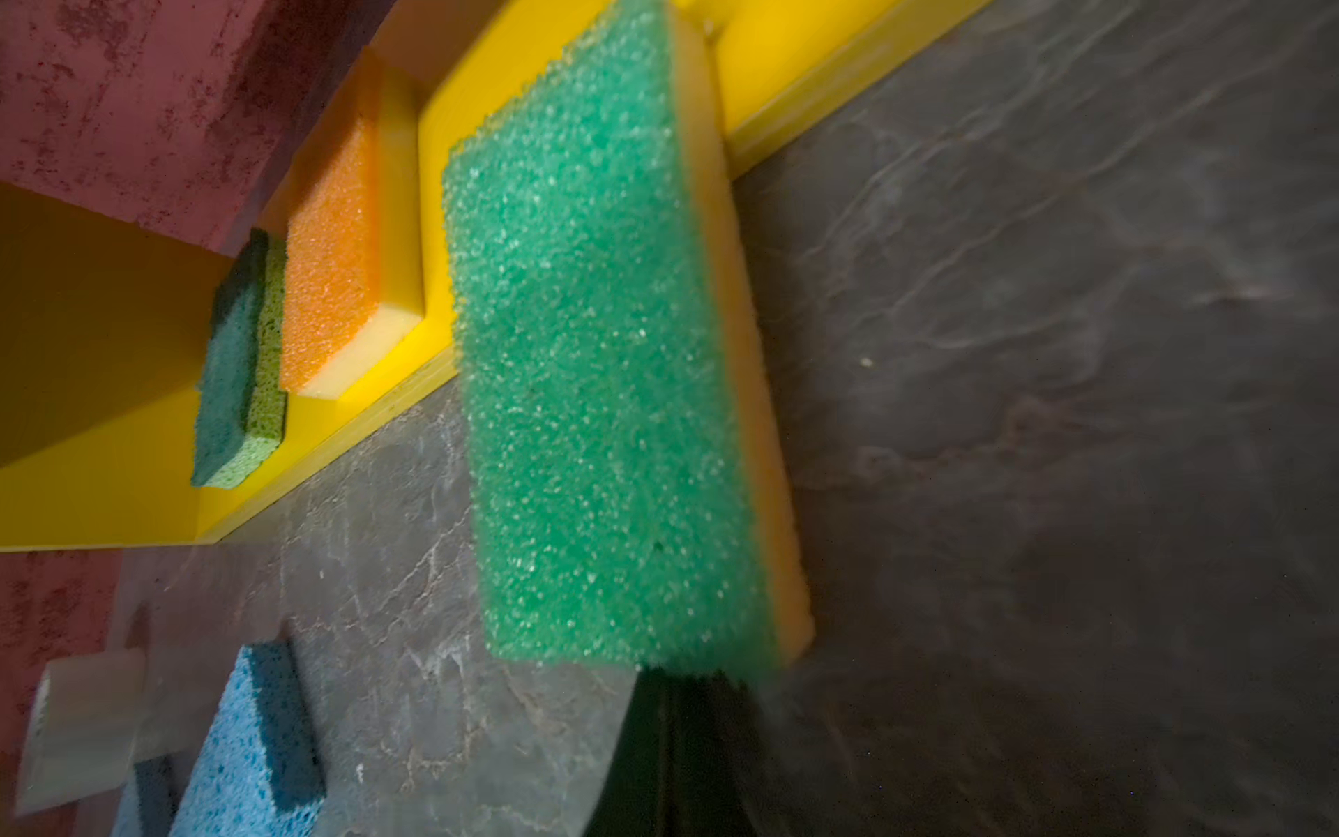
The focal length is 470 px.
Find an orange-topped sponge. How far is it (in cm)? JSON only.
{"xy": [356, 271], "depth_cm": 15.6}
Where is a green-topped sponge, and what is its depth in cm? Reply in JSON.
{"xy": [634, 527], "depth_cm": 8.3}
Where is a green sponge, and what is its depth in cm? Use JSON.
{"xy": [244, 402], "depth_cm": 21.7}
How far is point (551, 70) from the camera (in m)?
0.102
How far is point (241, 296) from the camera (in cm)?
24.1
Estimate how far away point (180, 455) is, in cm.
29.9
